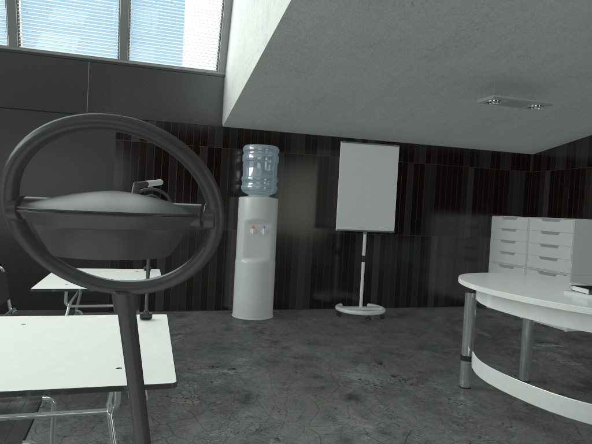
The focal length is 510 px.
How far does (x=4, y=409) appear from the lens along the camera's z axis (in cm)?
178

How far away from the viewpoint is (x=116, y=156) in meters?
5.18

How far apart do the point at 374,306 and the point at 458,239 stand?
4.82 ft

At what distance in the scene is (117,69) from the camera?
17.0ft

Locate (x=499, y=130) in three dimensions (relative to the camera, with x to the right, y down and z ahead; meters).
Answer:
(2.24, -1.00, 5.64)

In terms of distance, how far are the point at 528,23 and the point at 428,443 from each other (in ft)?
8.76

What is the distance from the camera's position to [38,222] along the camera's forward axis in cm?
32

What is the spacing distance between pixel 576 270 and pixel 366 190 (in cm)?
228

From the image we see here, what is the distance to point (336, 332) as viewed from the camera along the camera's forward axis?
4836 mm

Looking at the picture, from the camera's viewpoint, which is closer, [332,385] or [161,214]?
[161,214]

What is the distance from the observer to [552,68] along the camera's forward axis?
403 cm

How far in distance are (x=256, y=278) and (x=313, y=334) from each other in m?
0.85

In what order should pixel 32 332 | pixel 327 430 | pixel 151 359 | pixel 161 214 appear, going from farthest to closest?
pixel 327 430
pixel 32 332
pixel 151 359
pixel 161 214

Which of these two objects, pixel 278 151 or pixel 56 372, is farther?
pixel 278 151

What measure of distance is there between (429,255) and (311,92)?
2763 mm

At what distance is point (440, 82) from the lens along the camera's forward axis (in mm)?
4318

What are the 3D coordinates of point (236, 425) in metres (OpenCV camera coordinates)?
(-0.31, 1.07, 2.71)

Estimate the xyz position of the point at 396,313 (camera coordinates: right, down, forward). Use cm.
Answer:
(115, 105, 585)

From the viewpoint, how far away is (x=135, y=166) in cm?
523

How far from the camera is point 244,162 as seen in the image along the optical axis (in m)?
5.26

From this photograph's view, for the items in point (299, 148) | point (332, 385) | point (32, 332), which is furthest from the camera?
point (299, 148)

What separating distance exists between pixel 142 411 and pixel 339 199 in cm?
509

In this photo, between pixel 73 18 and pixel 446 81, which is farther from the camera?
pixel 73 18
